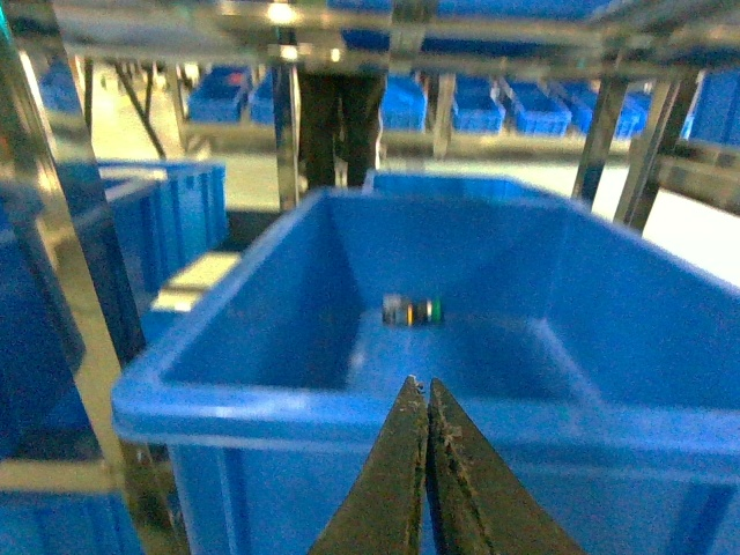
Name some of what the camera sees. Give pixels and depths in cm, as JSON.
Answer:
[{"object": "small button", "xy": [413, 310], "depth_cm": 62.3}]

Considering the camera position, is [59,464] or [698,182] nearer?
[59,464]

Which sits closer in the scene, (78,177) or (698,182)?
(78,177)

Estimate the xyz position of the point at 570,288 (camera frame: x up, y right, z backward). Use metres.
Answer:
(-0.001, 0.243, -0.586)

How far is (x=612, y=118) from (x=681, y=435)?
0.94m

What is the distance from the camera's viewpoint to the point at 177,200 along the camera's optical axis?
0.78 m

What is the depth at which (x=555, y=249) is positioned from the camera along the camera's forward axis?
0.62 m

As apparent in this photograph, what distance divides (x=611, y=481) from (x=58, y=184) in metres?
0.32

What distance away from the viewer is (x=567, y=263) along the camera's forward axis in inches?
23.58

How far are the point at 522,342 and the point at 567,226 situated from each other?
16.5cm

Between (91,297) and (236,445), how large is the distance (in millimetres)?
191

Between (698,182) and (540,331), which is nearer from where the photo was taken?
(540,331)

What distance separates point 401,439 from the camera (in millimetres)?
77

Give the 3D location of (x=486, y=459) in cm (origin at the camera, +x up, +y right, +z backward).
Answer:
(-2.7, 1.7, -7.3)

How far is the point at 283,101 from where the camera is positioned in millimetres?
939

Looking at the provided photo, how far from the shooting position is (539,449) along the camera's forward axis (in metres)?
0.16

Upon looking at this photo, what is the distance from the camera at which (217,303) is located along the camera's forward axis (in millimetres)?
263

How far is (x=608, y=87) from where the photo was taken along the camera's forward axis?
91.6 centimetres
